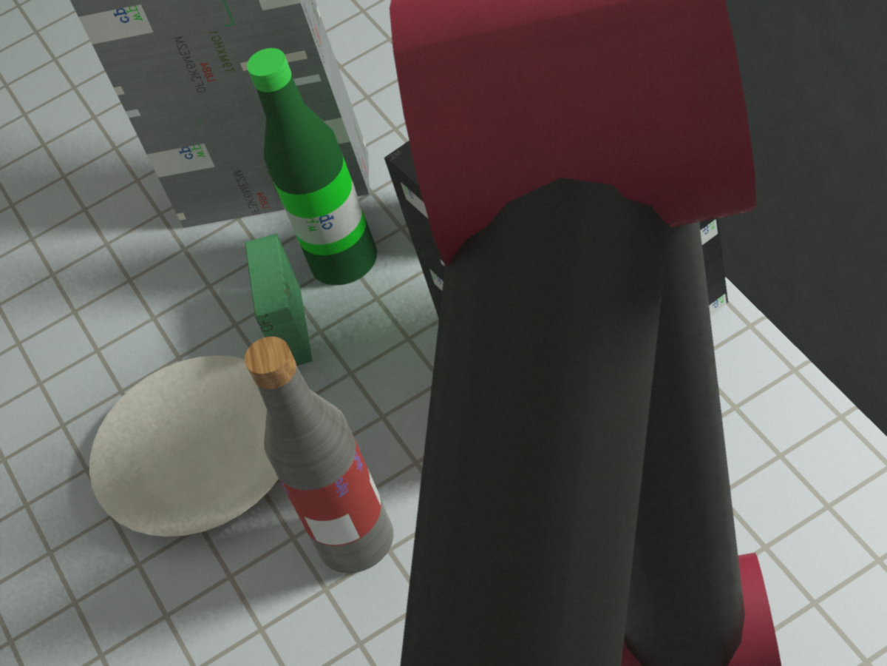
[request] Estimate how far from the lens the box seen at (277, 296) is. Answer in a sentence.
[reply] It's about 4.4 ft away.
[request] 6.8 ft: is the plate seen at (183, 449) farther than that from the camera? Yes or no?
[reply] no
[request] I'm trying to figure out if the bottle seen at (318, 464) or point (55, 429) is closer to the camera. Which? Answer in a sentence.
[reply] That would be the bottle seen at (318, 464).
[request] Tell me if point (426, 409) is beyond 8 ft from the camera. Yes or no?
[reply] no
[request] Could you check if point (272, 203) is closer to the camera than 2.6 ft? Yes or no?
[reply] no
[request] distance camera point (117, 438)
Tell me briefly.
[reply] 4.4 ft from the camera.
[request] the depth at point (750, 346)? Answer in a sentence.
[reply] It's about 4.2 ft away.
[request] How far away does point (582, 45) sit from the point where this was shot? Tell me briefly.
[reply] About 1.6 ft from the camera.
